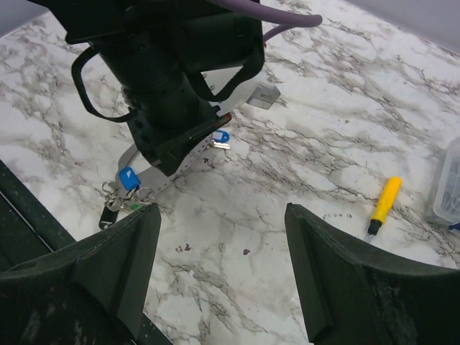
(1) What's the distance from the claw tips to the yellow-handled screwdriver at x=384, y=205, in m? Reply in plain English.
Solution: Distance from the fingertips to the yellow-handled screwdriver at x=384, y=205: 0.324 m.
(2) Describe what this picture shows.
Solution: A black robotic device with a cable is over a white marbled surface, with a yellow-handled tool and part of a clear container on the right and dark gripper fingers at the bottom.
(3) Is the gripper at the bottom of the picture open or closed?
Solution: It is open.
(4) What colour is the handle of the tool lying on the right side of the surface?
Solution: The handle is yellow.
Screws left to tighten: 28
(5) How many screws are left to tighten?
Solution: 28 screws
